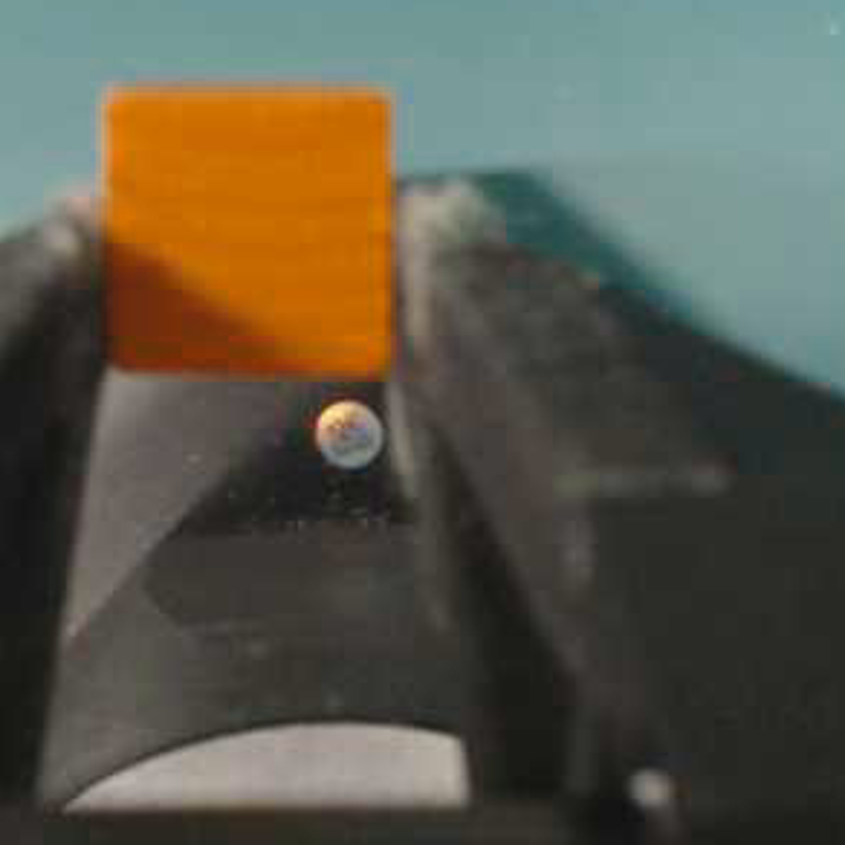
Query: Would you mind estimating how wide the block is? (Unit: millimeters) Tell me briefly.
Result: The block: about 23 millimeters.
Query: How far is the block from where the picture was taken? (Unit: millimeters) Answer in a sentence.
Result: Its depth is about 152 millimeters.
